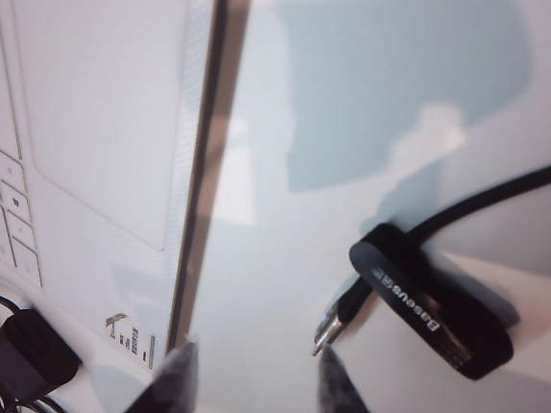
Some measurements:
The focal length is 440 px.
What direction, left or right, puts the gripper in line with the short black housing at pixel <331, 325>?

Right

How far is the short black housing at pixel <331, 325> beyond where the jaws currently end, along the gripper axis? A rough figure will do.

0.03 meters

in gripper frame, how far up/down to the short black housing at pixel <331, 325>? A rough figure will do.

Down: 0.03 meters

